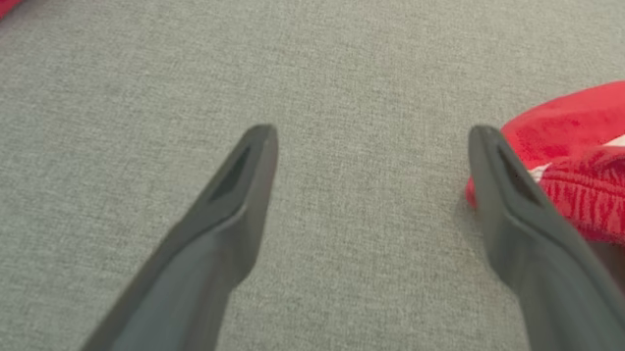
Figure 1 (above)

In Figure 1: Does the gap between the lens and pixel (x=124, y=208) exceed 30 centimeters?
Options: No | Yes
No
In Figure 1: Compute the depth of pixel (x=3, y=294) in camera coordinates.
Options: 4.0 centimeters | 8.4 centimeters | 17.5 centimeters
17.5 centimeters
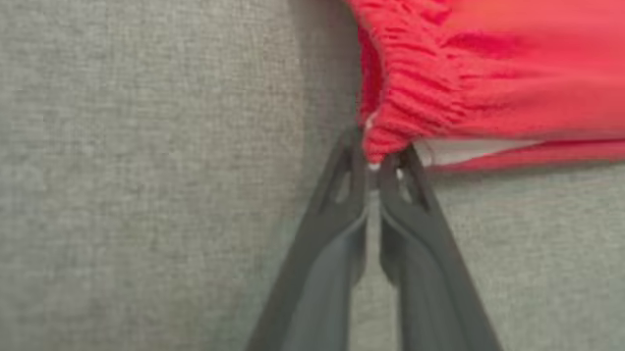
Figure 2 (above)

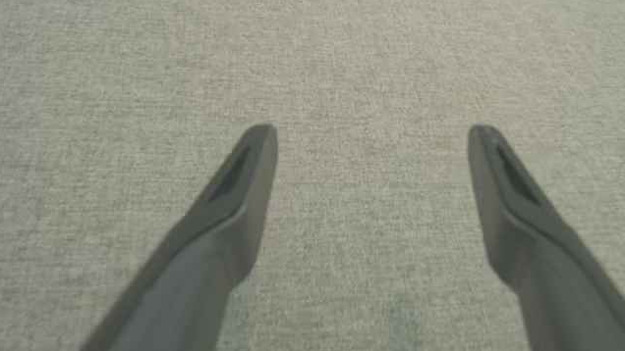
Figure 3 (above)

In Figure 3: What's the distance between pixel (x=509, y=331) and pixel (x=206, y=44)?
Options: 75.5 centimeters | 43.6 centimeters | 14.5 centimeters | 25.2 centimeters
14.5 centimeters
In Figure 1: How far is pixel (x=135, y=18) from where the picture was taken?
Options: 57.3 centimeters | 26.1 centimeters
26.1 centimeters
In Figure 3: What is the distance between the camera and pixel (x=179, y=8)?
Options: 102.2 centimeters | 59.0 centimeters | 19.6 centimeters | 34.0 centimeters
19.6 centimeters
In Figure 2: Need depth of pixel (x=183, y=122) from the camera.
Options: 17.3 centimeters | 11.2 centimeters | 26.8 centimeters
11.2 centimeters
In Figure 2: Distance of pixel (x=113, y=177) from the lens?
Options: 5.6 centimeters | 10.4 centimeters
10.4 centimeters
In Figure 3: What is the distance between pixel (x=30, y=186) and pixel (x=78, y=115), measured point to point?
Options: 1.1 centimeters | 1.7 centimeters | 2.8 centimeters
2.8 centimeters
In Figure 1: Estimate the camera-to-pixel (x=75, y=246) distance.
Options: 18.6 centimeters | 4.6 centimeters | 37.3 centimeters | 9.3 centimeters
18.6 centimeters
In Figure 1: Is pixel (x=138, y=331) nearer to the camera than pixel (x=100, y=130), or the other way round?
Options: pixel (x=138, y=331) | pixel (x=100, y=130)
pixel (x=138, y=331)
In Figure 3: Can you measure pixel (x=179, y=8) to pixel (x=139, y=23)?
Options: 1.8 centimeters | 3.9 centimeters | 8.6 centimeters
1.8 centimeters
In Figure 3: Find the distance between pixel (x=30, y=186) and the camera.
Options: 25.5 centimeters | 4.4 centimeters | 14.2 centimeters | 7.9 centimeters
14.2 centimeters
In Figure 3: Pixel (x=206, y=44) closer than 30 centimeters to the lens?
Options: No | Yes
Yes
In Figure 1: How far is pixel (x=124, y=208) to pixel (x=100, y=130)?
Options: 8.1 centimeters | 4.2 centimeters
4.2 centimeters
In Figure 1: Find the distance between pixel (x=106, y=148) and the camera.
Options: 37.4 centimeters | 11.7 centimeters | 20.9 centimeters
20.9 centimeters
